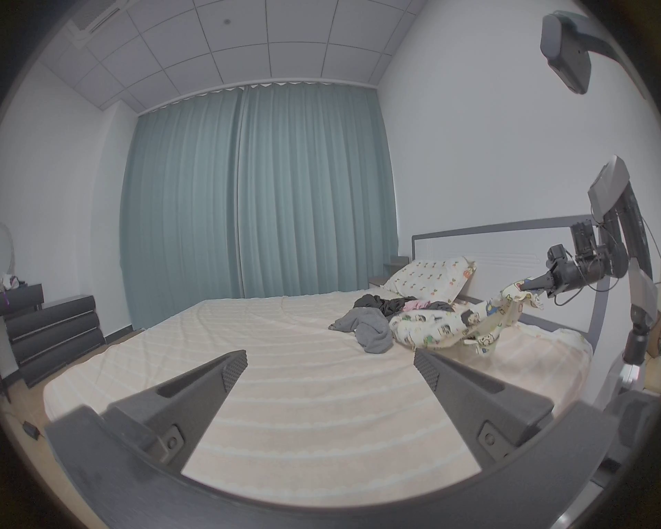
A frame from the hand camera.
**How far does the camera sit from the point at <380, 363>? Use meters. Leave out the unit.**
0.50

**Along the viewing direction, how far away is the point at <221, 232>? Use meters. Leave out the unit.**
1.58

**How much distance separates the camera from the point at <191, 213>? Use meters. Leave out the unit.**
1.52

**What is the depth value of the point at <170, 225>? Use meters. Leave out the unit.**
1.48

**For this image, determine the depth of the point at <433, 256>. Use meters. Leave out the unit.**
1.27

